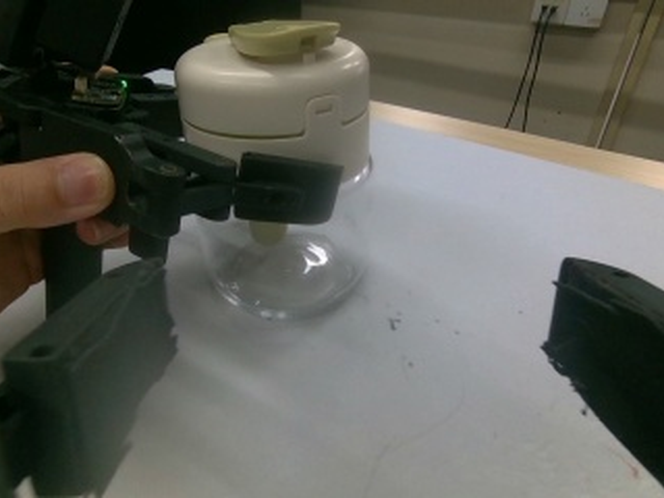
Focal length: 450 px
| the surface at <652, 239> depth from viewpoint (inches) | 10.7 |
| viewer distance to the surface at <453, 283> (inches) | 9.4 |
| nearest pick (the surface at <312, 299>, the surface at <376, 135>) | surface at <312, 299> |
